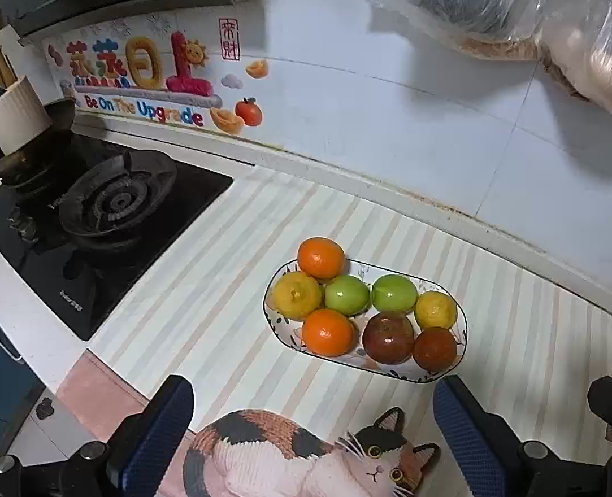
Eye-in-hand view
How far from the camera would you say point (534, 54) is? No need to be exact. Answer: Around 29 cm.
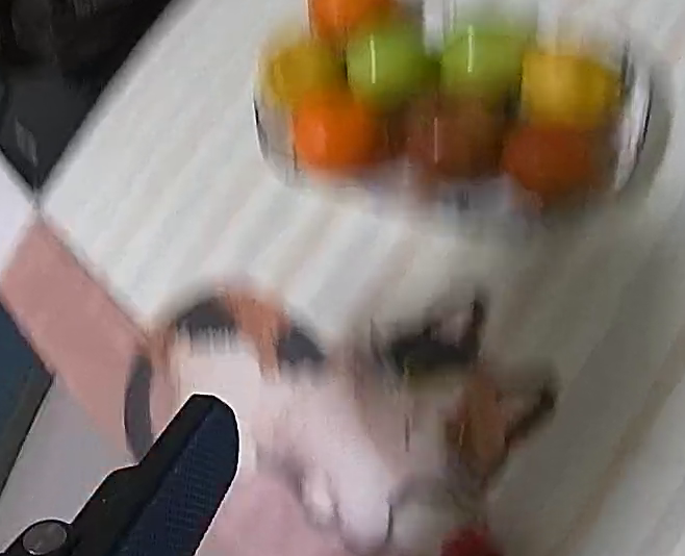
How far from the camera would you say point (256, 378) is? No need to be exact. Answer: Around 42 cm.
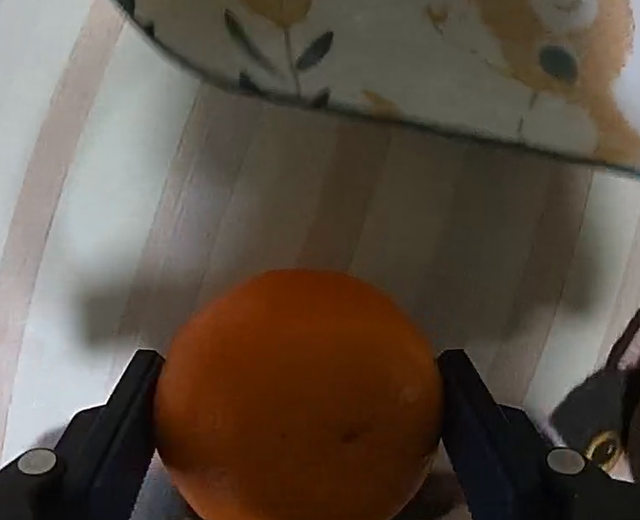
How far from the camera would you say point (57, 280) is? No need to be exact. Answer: Around 13 cm.
